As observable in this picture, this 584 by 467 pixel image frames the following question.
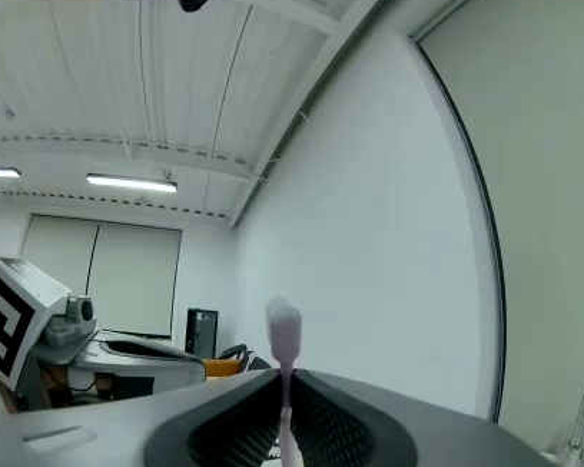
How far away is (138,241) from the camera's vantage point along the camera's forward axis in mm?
3859

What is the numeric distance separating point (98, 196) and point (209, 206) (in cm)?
244.0

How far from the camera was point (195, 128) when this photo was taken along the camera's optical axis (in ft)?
7.36

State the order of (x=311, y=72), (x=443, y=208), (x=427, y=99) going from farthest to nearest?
(x=311, y=72) → (x=427, y=99) → (x=443, y=208)

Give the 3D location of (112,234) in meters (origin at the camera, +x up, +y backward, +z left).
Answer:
(0.101, -3.714, 3.705)

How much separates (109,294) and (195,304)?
5.877 feet

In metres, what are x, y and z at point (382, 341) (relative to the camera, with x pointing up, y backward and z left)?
(-0.390, -0.695, -0.340)

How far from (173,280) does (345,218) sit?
3.91m

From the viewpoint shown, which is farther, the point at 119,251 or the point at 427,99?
the point at 119,251

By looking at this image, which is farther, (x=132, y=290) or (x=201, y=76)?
(x=132, y=290)

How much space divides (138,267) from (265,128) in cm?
356.0

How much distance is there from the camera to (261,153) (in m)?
2.45

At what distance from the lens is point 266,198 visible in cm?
259.1

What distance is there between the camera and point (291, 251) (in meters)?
1.65

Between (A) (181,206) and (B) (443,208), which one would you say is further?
(A) (181,206)

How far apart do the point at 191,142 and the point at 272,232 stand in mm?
1548

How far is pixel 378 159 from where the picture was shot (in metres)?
0.93

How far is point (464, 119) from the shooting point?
71.8 centimetres

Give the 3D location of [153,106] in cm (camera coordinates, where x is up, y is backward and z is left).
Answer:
(135.7, -189.4, 140.2)

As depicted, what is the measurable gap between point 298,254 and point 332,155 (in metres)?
0.69

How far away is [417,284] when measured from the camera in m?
0.63

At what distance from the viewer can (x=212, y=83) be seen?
1747mm

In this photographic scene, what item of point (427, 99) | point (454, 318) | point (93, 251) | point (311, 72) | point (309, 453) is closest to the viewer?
point (309, 453)
